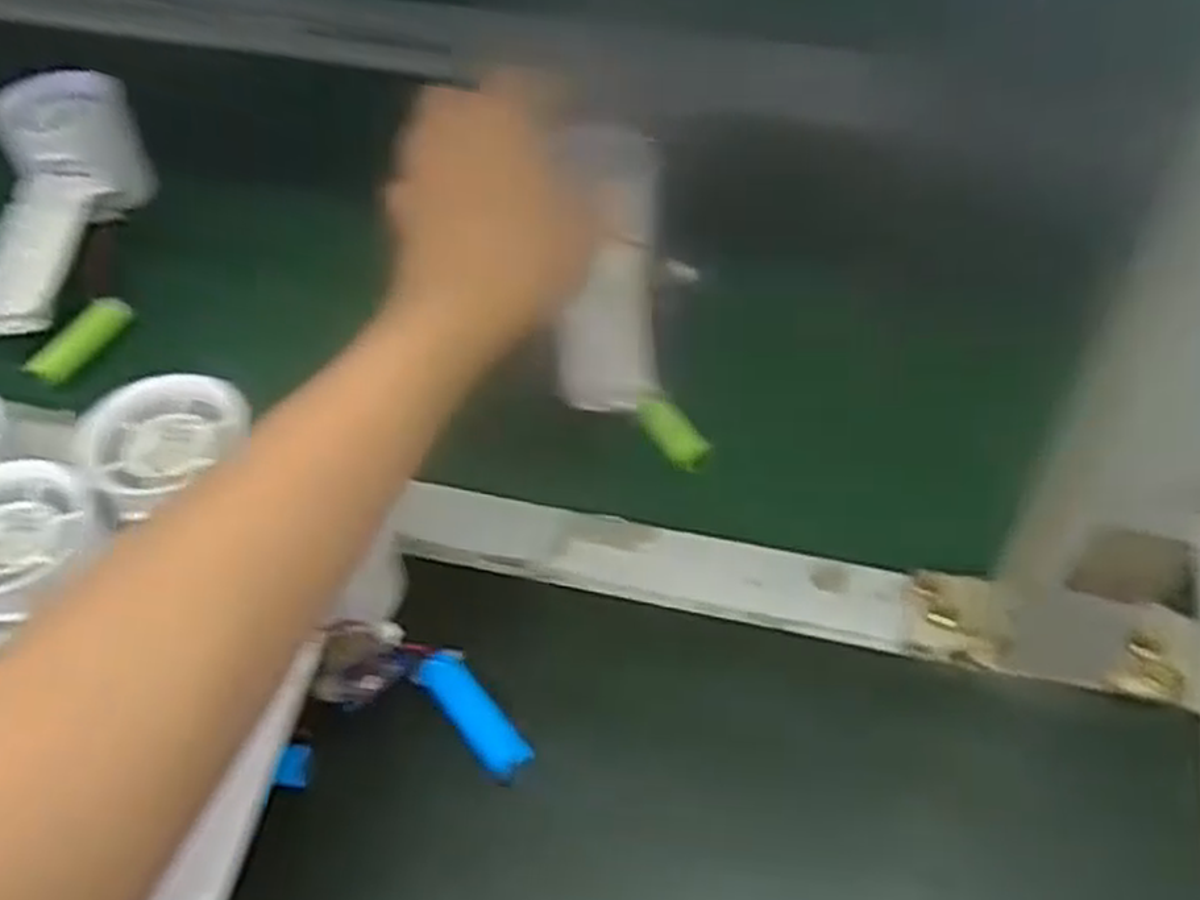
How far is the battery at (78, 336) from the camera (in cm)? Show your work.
Edge pixels: (38, 380), (123, 301)
Actual size ≈ 5.5 cm
Size in pixels = √((123 - 38)² + (380 - 301)²) = 116 px
Focal length ≈ 1030 px
Distance from the camera = focal length · actual size / size in pixels = 1030 · 5.5 / 116 = 48.8 cm
